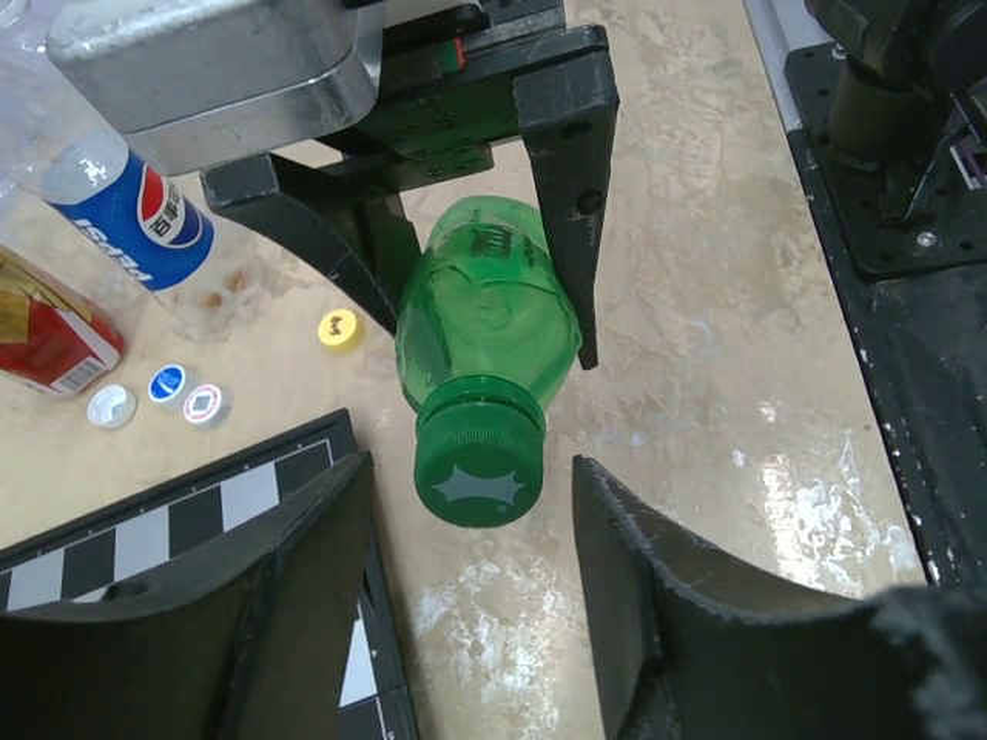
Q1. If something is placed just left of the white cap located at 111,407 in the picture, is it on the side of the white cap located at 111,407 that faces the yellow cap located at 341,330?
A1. No.

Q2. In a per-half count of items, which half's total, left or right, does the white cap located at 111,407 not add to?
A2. Right.

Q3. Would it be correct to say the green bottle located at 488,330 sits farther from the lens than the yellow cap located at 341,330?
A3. No.

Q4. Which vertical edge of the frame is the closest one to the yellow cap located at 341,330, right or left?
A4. Left.

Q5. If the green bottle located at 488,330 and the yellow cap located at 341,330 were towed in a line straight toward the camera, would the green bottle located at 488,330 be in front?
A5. Yes.

